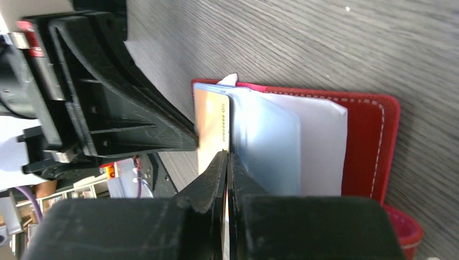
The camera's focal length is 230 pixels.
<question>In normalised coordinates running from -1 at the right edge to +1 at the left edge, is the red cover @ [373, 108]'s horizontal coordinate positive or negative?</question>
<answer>negative</answer>
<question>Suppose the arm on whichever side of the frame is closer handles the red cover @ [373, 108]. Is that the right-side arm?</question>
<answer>yes</answer>
